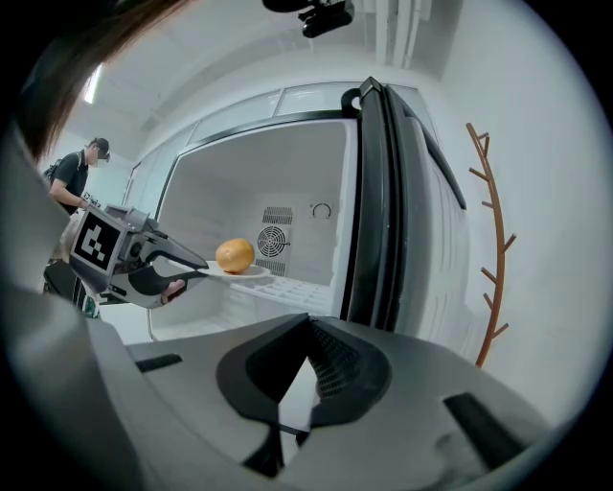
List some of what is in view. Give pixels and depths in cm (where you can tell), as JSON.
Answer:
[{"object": "food", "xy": [236, 254], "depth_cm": 22.4}, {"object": "wire shelf", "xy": [286, 292]}, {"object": "person", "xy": [77, 173]}, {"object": "brown branch-shaped coat rack", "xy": [500, 254]}]

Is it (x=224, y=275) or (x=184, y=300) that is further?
(x=184, y=300)

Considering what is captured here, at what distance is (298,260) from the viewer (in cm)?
35.1

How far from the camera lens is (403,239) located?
8.0 cm

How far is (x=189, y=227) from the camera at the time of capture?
0.293 metres

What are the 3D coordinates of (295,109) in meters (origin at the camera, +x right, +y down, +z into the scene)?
(-0.076, -0.926, 0.784)

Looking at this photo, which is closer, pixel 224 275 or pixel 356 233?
pixel 356 233

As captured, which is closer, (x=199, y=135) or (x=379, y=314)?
(x=379, y=314)

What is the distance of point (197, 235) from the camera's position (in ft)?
1.047

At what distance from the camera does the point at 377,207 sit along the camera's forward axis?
0.298 feet

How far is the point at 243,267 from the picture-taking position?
233 mm

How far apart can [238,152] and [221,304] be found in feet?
1.349

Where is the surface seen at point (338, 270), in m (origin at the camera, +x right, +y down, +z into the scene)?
(0.030, 0.025, 0.131)

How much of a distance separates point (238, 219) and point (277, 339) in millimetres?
412

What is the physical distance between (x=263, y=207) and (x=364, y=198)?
340 mm

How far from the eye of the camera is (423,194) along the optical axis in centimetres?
8.4

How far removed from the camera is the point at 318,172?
0.258m

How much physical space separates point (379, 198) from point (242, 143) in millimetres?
231
